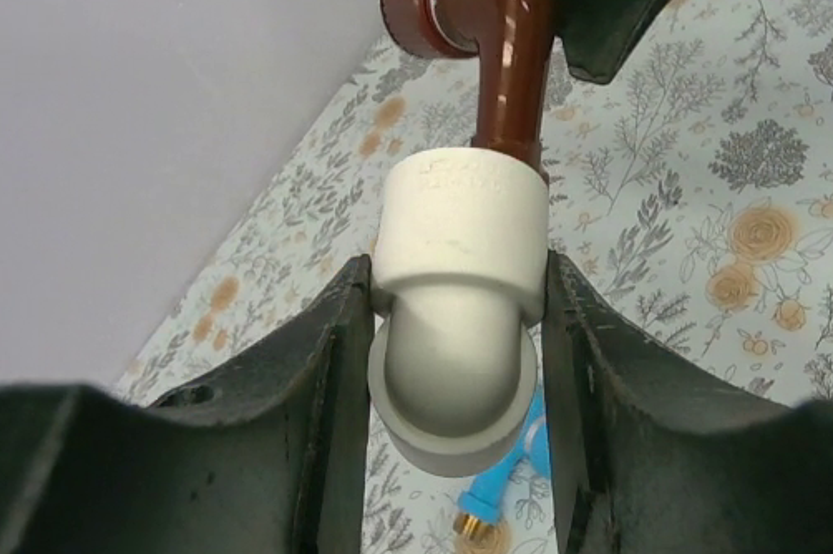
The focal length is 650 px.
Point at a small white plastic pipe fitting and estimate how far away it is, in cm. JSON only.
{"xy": [460, 249], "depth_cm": 12.3}
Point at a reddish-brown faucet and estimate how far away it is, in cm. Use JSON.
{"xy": [427, 0], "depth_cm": 19.2}
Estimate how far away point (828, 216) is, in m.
0.398
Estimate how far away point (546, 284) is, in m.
0.131
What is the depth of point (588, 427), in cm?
8.1
